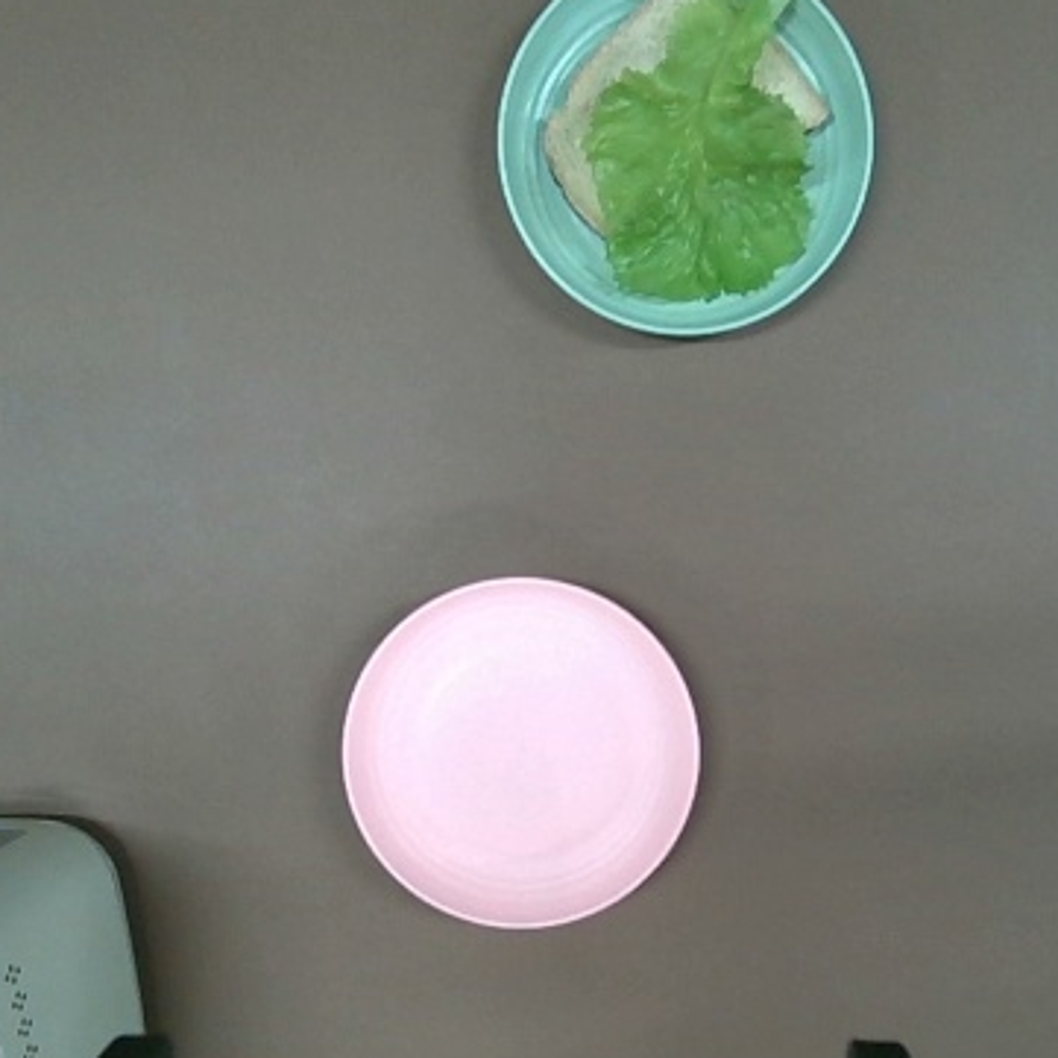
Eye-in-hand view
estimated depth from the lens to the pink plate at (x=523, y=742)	65.5 cm
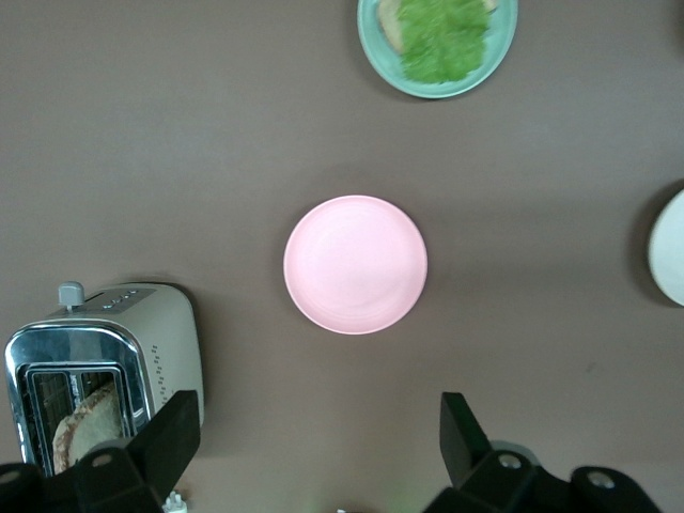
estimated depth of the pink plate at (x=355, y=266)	60.1 cm
